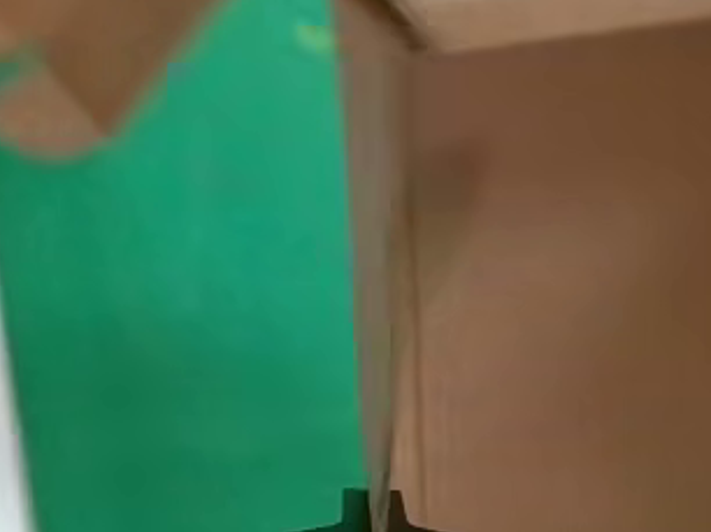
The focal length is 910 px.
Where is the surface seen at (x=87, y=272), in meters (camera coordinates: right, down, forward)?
(-0.107, 0.002, 0.360)

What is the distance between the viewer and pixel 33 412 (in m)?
0.316

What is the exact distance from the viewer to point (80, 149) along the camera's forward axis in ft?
1.245

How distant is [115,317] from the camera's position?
359 millimetres

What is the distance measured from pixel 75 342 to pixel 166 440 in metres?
0.050

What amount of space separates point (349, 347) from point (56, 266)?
5.93 inches

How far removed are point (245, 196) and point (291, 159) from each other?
5.0 cm

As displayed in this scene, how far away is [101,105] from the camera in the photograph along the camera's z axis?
0.382 meters

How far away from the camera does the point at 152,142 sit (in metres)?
0.422

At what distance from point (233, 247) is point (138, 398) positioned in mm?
99

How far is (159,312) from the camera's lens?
1.232 feet

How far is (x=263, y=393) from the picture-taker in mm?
391

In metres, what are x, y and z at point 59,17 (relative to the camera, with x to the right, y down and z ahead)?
(-0.125, -0.104, 0.370)

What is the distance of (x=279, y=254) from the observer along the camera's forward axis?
44.3 centimetres

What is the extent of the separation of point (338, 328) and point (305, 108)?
14.5cm

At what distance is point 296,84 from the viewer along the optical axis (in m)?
0.527

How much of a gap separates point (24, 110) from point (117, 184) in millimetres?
50

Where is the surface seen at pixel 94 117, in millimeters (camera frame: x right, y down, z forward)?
(-113, -64, 384)
